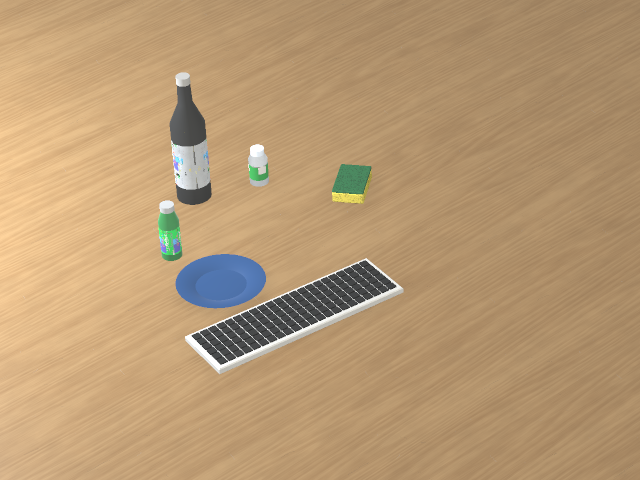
Q1. how far away is the plate seen at [220, 281] from the camera in this shot
A1. 400 cm

Q2. How far back from the lens is the spot at [283, 305]?
A2. 391 cm

Q3. Does the keyboard seen at [293, 315] fall at a range of less than 200 cm from the camera?
A3. no

Q4. Could you estimate how far the bottle seen at [169, 232] is from the camera?
A4. 404 cm

Q5. What distance is there between the spot at [565, 318] and the plate seen at [220, 281]?
A5. 71 cm

Q6. what depth is the spot at [245, 295] at
A6. 395 cm

Q7. How far away does the spot at [517, 7] sit from the point where this was shot?
A7. 489 cm

